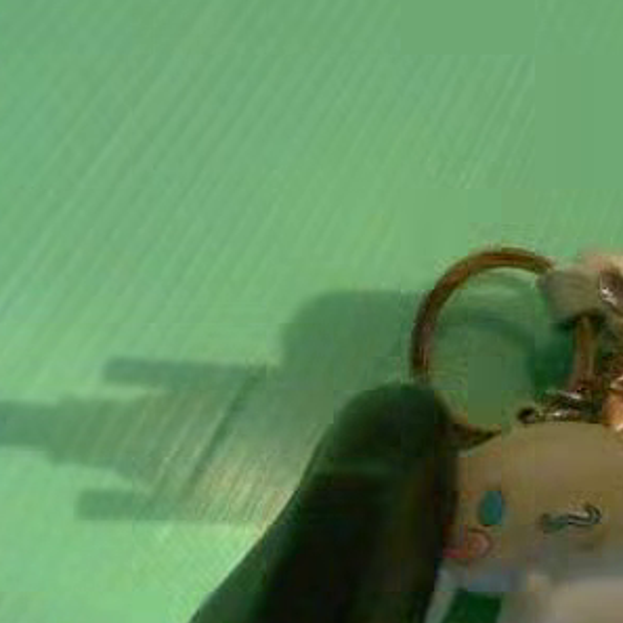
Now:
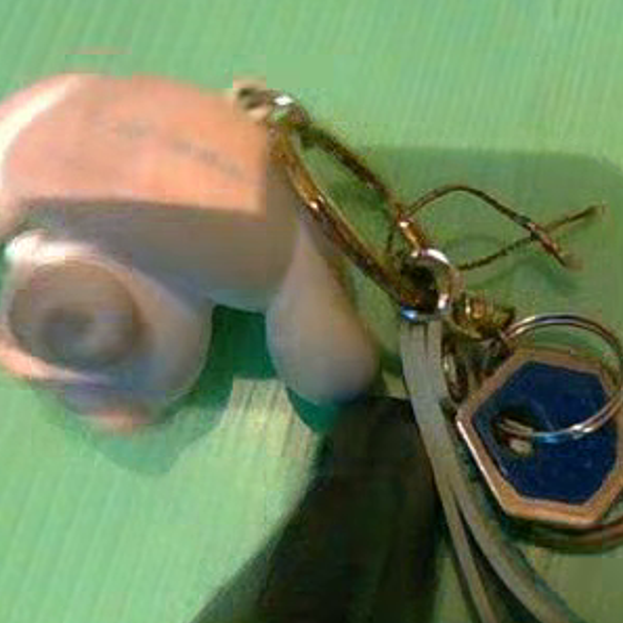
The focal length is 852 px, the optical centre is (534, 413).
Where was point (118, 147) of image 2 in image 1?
out of view
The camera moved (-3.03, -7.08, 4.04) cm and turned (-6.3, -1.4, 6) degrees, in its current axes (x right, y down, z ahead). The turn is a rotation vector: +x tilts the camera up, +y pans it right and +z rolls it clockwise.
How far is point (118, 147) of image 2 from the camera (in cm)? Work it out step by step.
Match in image 1: out of view, so can't triangulate
Depth ≈ 8.0 cm
